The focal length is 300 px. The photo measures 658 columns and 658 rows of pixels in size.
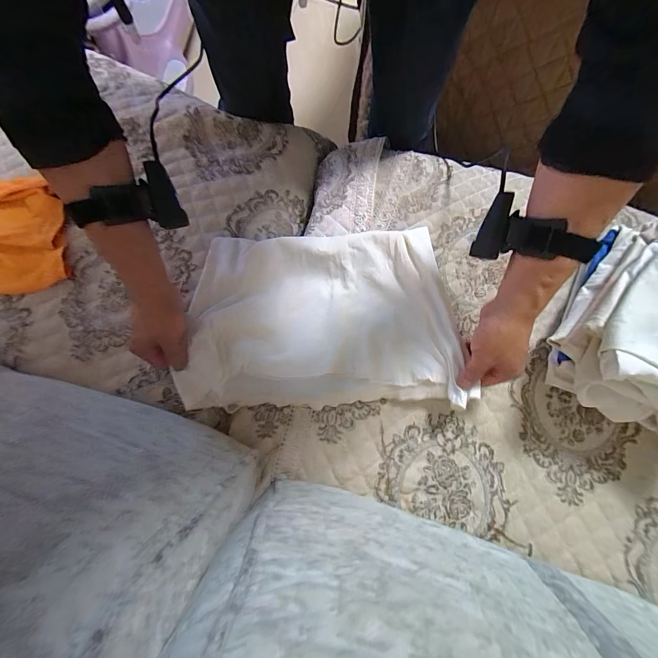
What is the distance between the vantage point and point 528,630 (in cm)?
25.2

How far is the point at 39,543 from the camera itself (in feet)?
0.65

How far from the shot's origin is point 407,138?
56.2 cm

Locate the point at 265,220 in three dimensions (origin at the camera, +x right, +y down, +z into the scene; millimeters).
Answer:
(-110, -189, 525)

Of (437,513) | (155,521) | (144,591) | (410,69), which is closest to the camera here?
(144,591)

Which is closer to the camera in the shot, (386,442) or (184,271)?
(386,442)

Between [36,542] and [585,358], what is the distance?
0.53m

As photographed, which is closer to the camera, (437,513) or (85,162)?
(85,162)

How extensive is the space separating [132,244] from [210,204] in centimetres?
21.5

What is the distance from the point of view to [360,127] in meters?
0.85

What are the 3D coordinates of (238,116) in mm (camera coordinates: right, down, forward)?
(-162, -380, 541)

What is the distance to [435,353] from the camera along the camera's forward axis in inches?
15.50

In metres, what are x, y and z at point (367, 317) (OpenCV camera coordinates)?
(0.055, -0.016, 0.432)

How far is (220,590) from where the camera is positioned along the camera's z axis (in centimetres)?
22.0

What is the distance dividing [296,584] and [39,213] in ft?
2.08

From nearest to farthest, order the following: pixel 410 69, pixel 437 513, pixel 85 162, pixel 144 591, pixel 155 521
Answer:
pixel 144 591 → pixel 155 521 → pixel 85 162 → pixel 437 513 → pixel 410 69

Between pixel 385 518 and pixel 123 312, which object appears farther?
pixel 123 312

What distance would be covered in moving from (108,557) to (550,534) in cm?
48.8

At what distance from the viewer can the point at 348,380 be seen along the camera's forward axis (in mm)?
410

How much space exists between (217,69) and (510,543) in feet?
2.72

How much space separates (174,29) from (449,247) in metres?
1.25

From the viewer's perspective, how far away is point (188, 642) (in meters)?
0.19

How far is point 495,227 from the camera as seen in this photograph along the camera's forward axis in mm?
324
